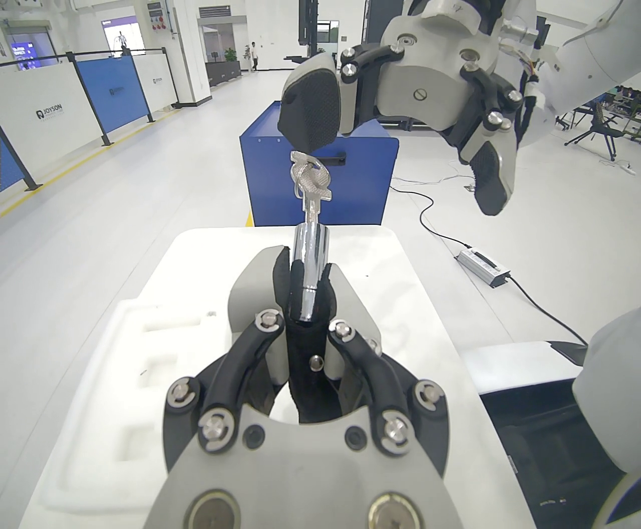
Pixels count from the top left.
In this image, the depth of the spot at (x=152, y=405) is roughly 30 cm.
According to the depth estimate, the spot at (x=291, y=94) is 14 cm from the camera.
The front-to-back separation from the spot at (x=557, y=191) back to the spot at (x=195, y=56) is 247 cm.
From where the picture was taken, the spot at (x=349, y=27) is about 487 cm away.
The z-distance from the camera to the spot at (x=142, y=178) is 246 cm.
